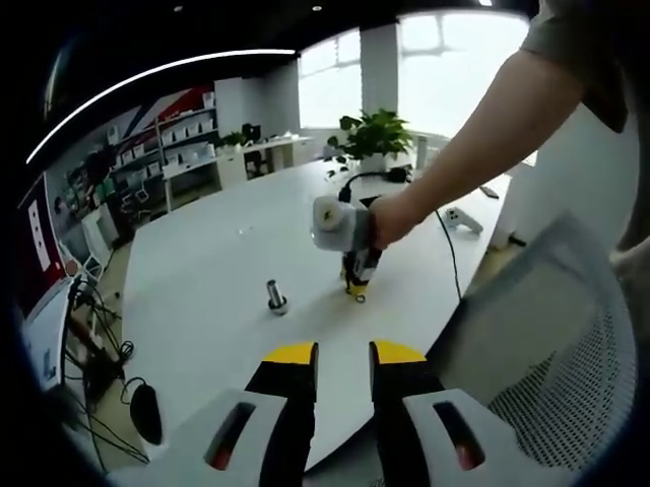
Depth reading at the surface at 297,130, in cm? around 419 cm
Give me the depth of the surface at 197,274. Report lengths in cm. around 46 cm
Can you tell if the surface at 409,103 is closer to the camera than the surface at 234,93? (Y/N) Y
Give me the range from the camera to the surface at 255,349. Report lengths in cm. around 30 cm
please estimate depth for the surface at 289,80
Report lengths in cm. around 365 cm
